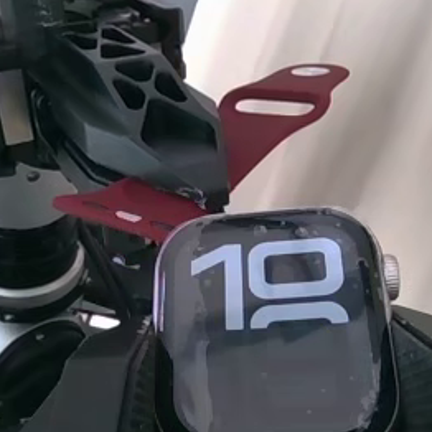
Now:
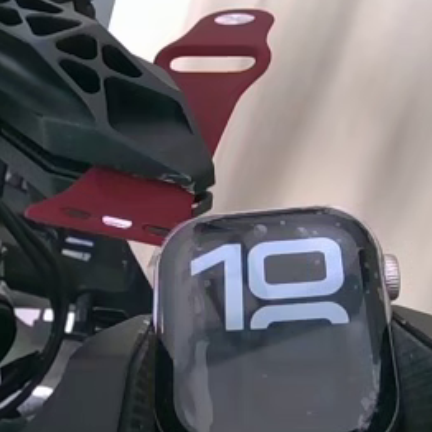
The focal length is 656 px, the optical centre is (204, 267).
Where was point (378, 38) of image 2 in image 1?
out of view
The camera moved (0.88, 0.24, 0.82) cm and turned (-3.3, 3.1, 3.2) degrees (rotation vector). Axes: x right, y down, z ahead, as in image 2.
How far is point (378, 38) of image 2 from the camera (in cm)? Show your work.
In image 1: out of view, so can't triangulate
Depth by eye ≈ 21.4 cm
